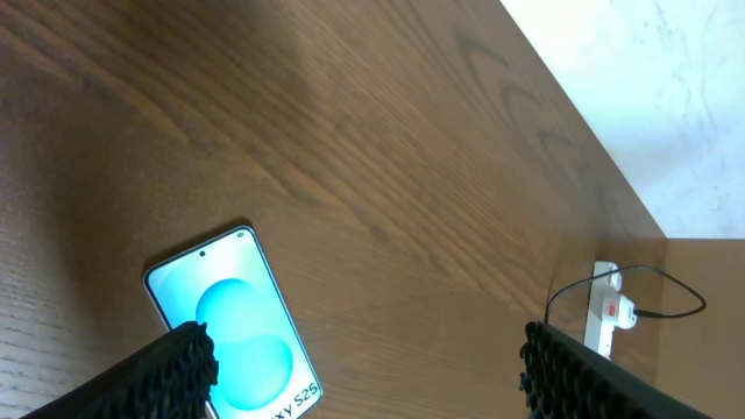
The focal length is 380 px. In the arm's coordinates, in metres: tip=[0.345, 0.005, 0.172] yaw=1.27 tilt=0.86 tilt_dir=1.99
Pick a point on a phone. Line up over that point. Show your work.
Phone: pixel (211, 285)
Going straight down, the gripper lands at: (182, 280)
Error right in the image ≈ 0.016 m
Error up in the image ≈ -0.004 m
Image right, in the arm's axes = (cos(yaw), sin(yaw)) = (cos(1.27), sin(1.27)) = (0.296, 0.955)
Image up, in the arm's axes = (-sin(yaw), cos(yaw)) = (-0.955, 0.296)
Move = error right × image right + error up × image up = 0.016 × (0.296, 0.955) + (-0.004) × (-0.955, 0.296) = (0.009, 0.014) m
Goal = tip + move = (0.345, 0.005) + (0.009, 0.014) = (0.354, 0.019) m
Distance to move = √(0.009² + 0.014²) = 0.017 m
Lined up to begin with (within 0.02 m)? 0.017 < 0.02, so yes
